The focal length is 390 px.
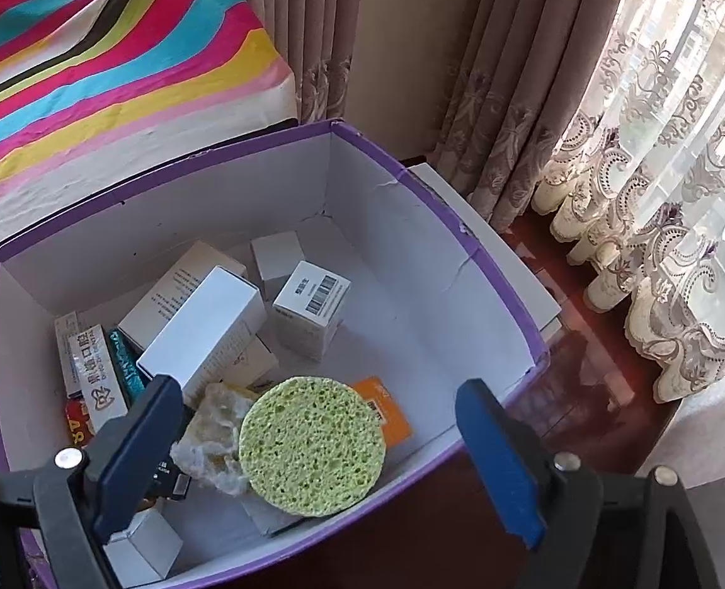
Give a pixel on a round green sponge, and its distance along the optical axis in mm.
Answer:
[310,447], 196 mm

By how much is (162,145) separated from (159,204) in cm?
5.1

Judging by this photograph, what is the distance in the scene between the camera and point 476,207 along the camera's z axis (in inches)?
38.36

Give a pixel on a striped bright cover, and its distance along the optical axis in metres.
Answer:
(50, 68), 0.325 metres

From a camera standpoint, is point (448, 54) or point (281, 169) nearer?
point (281, 169)

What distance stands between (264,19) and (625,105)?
0.75 m

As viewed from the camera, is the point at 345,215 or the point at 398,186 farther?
the point at 345,215

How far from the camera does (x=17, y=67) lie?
332 mm

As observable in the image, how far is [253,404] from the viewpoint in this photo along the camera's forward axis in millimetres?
207

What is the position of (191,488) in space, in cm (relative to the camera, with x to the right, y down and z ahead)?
(-11.8, 14.2, 23.3)

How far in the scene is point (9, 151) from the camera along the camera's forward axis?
0.24 metres

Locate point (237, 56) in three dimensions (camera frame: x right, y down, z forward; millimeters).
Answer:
(-121, -240, 323)

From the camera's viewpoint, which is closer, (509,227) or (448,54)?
(448,54)

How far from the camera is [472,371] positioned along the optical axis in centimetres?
27.8

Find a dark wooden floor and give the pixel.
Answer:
[585,334]

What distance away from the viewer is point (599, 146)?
752 millimetres

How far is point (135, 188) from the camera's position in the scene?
0.23m

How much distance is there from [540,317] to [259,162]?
0.29m

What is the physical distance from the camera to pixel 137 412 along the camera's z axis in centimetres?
8.4

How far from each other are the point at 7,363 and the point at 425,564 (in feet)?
2.67
